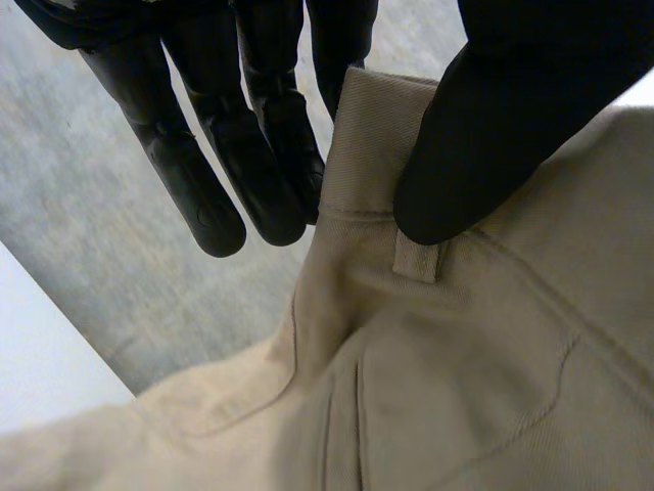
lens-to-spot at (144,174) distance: 415 millimetres
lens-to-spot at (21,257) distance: 398 millimetres
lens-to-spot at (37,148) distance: 400 millimetres
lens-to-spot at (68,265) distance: 404 millimetres
